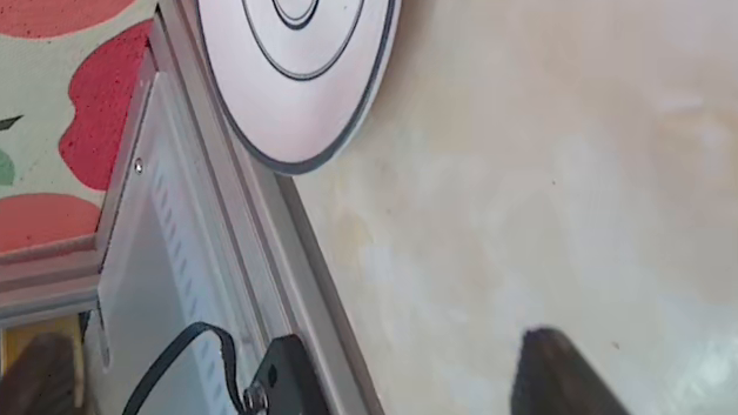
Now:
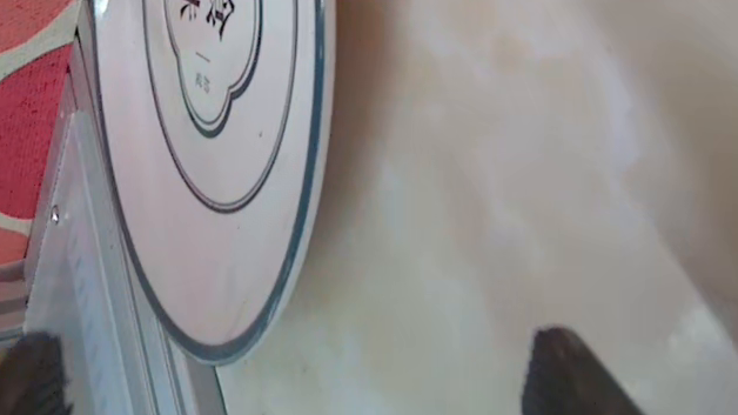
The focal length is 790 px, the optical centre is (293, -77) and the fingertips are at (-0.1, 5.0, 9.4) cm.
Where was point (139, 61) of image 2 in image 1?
out of view
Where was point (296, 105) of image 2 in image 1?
out of view
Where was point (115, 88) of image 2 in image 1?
[214, 8]
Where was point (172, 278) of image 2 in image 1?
[269, 131]
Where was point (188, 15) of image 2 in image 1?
out of view
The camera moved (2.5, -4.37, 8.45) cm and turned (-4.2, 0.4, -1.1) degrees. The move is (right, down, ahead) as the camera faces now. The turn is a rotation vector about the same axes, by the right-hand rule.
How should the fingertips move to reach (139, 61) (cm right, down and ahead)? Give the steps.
Match in image 1: out of view, so can't triangulate
Estimated depth ≈ 28.8 cm
Right of the camera ≈ -5.6 cm
Down from the camera ≈ 4.7 cm
From the fingertips = (right, down, depth) − fingertips = (-5.6, 4.7, 28.8) − (-0.1, 5.0, 9.4) = (-5.5, -0.3, 19.4) cm
Would the fingertips close on that exact spot? no
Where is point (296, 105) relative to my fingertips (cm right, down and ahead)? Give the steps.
Match in image 1: out of view, so can't triangulate
Estimated depth ≈ 17.4 cm
Right of the camera ≈ 0.1 cm
Down from the camera ≈ 3.8 cm
From the fingertips = (right, down, depth) − fingertips = (0.1, 3.8, 17.4) − (-0.1, 5.0, 9.4) = (0.2, -1.2, 8.0) cm
Would the fingertips close on that exact spot? no
